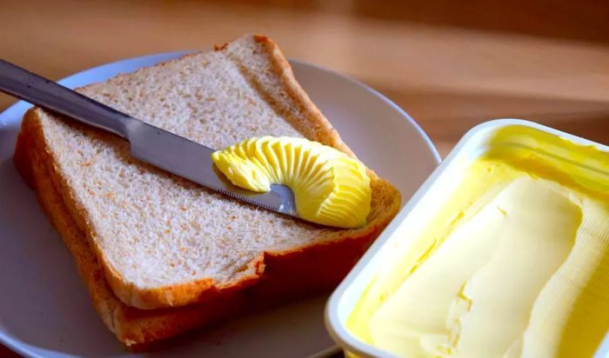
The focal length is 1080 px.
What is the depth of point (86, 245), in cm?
35.7
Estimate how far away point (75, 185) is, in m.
0.362
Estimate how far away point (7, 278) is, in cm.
35.3
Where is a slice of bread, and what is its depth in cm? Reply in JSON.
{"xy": [182, 215], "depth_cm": 35.6}
